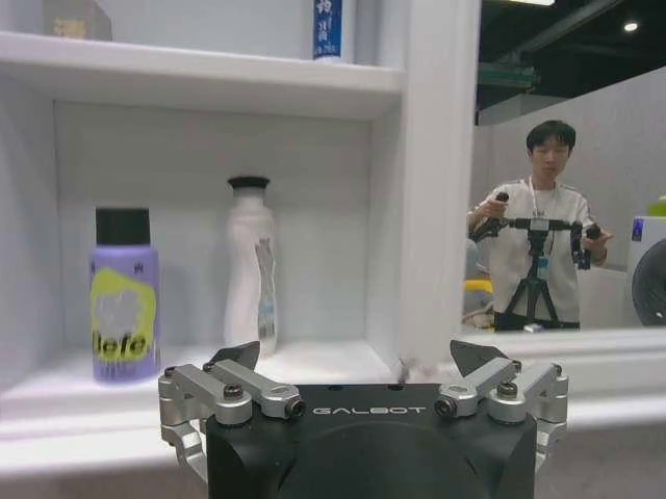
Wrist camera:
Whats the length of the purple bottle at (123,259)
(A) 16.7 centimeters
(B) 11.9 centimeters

(B)

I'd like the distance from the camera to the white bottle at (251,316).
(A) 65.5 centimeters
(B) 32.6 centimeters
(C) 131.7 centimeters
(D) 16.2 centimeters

(B)

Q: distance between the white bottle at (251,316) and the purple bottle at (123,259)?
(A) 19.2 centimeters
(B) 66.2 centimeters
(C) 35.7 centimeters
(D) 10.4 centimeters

(D)

